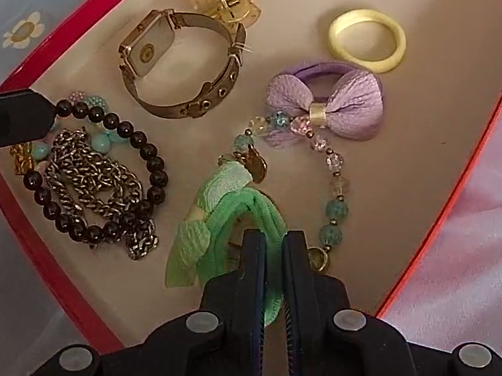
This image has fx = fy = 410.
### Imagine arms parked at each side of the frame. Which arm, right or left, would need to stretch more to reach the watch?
Right.

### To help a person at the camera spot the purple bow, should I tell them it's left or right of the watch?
Right.

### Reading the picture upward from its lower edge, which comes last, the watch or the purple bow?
The watch.

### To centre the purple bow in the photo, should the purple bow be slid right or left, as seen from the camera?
Left.

